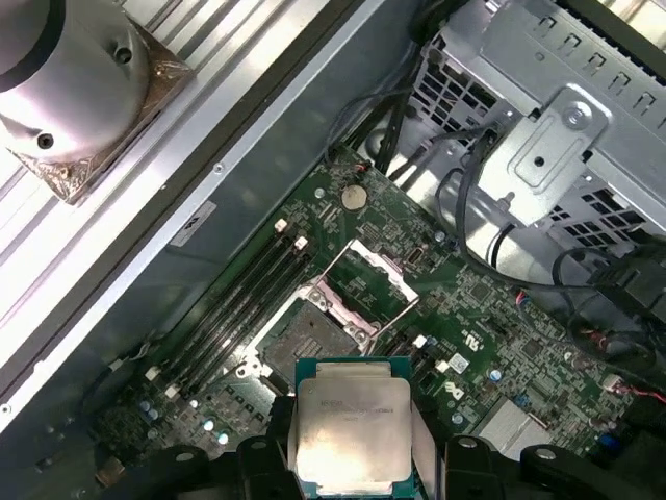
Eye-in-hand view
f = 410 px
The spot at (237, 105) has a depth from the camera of 18 centimeters.
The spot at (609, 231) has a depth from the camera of 29 centimeters.
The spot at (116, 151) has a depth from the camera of 35 centimeters.
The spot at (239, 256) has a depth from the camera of 33 centimeters.
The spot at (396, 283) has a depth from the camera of 32 centimeters.
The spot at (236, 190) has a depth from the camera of 23 centimeters.
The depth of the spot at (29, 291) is 35 centimeters.
